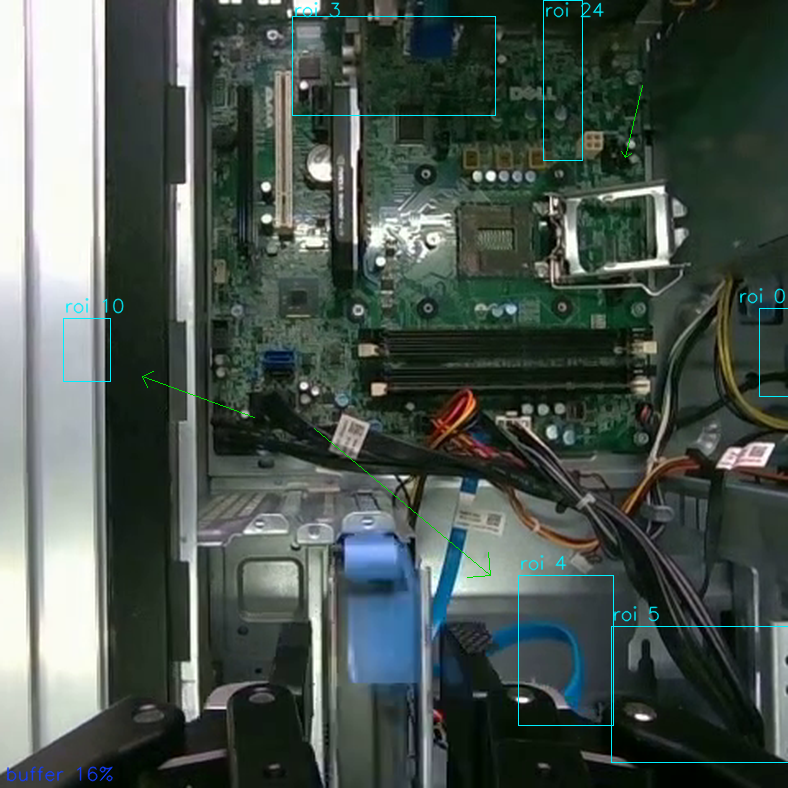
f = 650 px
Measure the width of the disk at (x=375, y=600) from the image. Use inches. about 0.9 inches
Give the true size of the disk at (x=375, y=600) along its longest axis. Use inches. about 1.9 inches
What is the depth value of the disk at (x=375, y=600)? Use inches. about 8.2 inches
